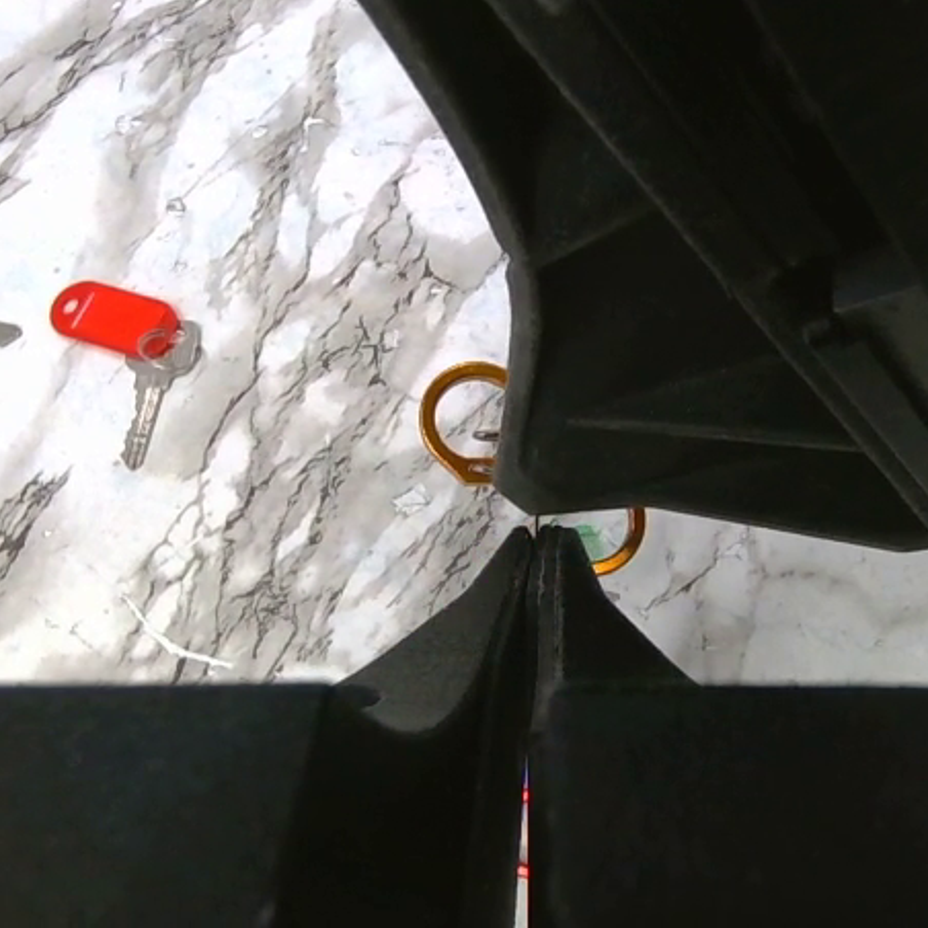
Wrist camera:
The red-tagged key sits 272 millimetres from the camera.
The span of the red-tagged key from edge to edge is 21 millimetres.
